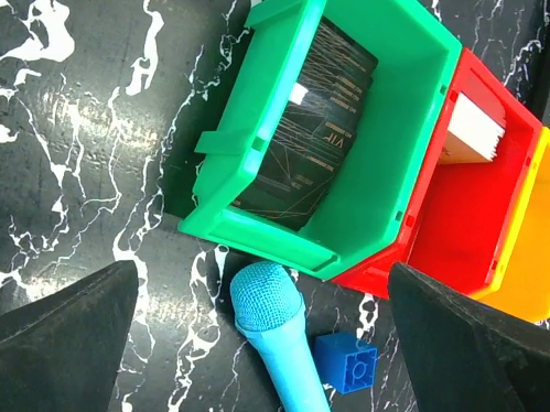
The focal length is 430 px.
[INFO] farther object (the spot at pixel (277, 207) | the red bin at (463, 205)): The red bin at (463, 205)
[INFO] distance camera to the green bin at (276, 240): 0.272 m
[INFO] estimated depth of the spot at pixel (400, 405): 0.427 m
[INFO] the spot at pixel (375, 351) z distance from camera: 0.337 m
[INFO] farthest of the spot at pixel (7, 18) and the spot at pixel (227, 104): The spot at pixel (227, 104)
